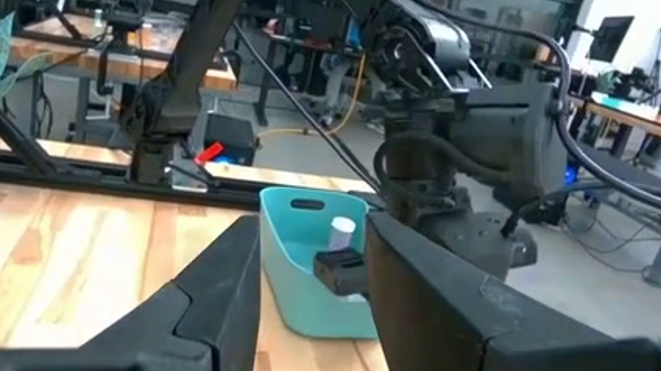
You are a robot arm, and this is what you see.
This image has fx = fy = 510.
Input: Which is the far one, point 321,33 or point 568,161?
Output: Point 321,33.
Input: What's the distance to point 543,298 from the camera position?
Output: 100.1 inches.
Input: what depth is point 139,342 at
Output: 2.3 inches.
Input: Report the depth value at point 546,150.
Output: 13.6 inches.
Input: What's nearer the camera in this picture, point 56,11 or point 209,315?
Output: Point 209,315.
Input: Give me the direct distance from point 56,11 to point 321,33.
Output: 104.9 inches.
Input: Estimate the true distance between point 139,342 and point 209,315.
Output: 0.4 inches.
